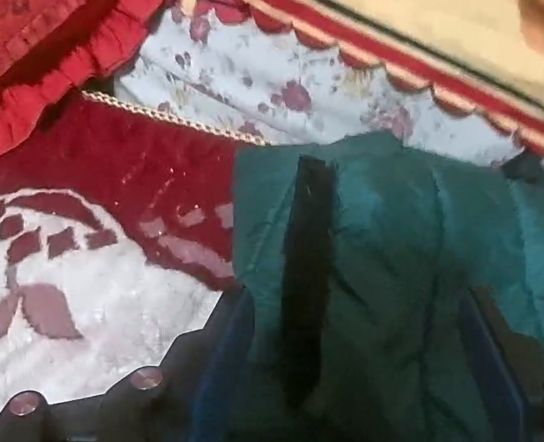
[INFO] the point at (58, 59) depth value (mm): 324
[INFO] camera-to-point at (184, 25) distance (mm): 327
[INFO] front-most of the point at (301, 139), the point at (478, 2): point at (478, 2)
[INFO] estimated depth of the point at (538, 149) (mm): 277
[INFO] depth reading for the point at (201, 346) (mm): 93
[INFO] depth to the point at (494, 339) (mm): 85
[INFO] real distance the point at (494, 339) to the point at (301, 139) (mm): 266
